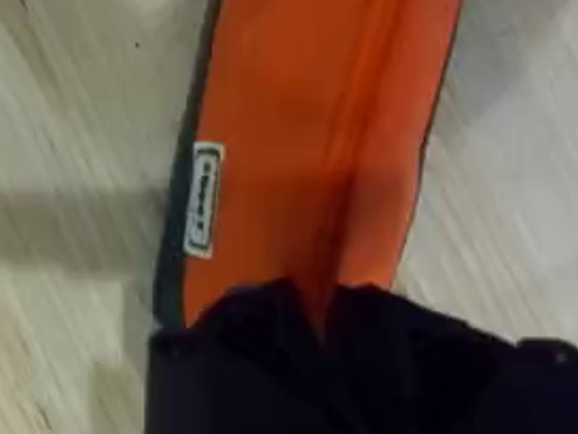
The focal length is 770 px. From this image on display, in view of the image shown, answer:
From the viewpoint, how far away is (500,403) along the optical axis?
12.9 cm

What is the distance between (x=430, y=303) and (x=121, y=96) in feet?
0.463

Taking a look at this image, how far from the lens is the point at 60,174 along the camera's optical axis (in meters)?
0.288

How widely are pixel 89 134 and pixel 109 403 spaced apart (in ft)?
0.342

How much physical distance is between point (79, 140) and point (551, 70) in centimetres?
17.9

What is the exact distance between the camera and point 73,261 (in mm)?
287

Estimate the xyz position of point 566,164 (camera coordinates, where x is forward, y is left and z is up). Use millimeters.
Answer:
(315, -100, 19)

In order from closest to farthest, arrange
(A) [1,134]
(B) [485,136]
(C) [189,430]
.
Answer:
1. (C) [189,430]
2. (A) [1,134]
3. (B) [485,136]

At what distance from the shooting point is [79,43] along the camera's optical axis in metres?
0.291

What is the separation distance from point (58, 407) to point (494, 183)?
18.6 cm

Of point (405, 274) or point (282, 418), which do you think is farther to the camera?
point (405, 274)

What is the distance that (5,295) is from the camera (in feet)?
0.928

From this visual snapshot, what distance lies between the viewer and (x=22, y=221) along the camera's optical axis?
0.285 m

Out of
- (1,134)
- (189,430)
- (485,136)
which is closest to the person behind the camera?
(189,430)

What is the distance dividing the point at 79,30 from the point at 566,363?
219 millimetres

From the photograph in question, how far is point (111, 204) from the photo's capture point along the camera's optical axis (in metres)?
0.290

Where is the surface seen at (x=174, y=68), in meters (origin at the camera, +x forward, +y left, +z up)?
(0.296, 0.044, 0.057)

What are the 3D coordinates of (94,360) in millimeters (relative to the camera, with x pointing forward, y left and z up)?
(287, 74, -55)

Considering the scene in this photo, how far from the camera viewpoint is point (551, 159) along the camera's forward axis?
315 millimetres

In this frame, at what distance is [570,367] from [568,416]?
1.6 cm

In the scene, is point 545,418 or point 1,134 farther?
point 1,134

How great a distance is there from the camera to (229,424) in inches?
4.61

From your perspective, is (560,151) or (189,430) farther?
(560,151)
